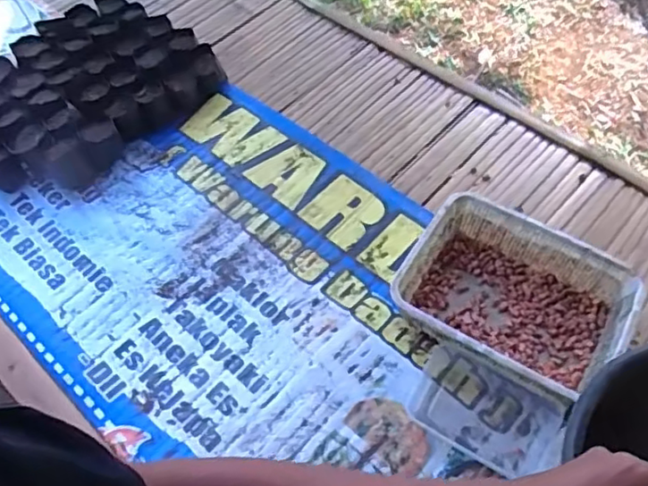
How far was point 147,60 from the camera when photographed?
3.490 feet

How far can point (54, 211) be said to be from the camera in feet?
3.089

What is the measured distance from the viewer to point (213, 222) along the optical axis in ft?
3.056

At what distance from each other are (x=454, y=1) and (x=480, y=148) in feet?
5.864

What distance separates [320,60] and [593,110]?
1.467 m

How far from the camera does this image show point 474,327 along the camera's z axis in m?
0.804

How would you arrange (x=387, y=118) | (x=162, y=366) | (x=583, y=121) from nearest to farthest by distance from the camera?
(x=162, y=366)
(x=387, y=118)
(x=583, y=121)

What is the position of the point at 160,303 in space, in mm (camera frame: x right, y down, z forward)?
(-234, 86, 854)

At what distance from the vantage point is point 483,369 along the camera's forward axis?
31.14 inches

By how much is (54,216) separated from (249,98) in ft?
1.281

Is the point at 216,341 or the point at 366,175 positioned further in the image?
the point at 366,175

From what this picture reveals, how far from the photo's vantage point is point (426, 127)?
1037mm

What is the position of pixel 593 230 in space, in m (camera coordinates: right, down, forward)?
(0.412, -0.020, 0.908)

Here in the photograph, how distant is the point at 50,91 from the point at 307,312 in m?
0.568

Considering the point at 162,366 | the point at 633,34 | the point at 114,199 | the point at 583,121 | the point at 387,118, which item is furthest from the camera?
the point at 633,34

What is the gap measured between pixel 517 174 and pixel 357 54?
0.392 meters

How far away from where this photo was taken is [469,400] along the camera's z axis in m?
0.766

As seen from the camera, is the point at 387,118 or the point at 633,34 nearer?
the point at 387,118

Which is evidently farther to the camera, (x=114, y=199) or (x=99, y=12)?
(x=99, y=12)

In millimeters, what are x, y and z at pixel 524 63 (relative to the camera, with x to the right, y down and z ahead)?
(783, -701, 2327)

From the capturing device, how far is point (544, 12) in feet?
8.183

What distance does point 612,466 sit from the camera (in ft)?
1.343

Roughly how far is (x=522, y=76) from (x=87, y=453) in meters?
2.281
